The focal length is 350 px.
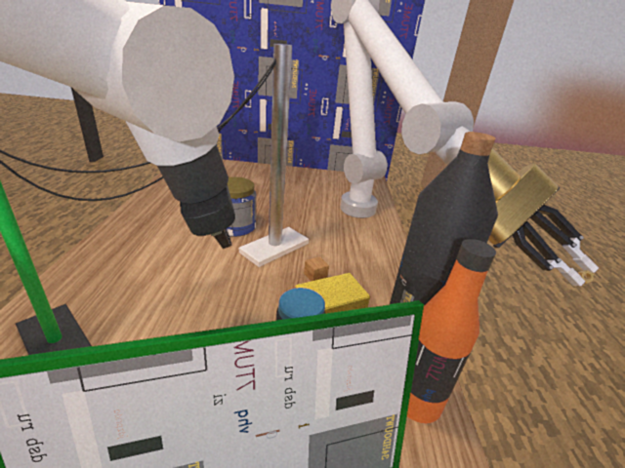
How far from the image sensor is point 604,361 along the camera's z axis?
1576 millimetres

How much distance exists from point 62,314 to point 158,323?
12.9 cm

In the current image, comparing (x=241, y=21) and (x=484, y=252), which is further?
(x=241, y=21)

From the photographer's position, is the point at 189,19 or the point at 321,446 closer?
the point at 189,19

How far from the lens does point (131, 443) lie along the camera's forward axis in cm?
25.5

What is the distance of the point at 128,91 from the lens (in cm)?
23.5

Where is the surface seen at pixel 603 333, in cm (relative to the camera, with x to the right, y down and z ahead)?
(143.2, 49.3, 172.8)

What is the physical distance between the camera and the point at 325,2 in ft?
2.92

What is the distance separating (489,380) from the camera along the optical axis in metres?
1.43

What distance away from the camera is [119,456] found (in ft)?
0.84

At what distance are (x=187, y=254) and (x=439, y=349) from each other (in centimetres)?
48.3

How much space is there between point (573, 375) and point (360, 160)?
144.7cm

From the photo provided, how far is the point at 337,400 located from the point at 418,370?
0.13 meters

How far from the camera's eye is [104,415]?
9.53 inches

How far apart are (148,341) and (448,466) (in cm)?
34.2

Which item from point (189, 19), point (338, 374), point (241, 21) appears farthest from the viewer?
point (241, 21)

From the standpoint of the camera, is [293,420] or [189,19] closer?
[189,19]

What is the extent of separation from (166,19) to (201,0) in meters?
0.82

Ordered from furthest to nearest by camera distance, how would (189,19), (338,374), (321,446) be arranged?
(321,446) → (338,374) → (189,19)

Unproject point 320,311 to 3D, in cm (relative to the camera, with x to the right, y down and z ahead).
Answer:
(1.0, 9.5, 42.8)

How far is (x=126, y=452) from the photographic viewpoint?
0.26 m

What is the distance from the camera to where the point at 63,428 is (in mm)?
236

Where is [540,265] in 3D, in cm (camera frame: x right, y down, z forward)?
(32.6, 4.5, 50.2)
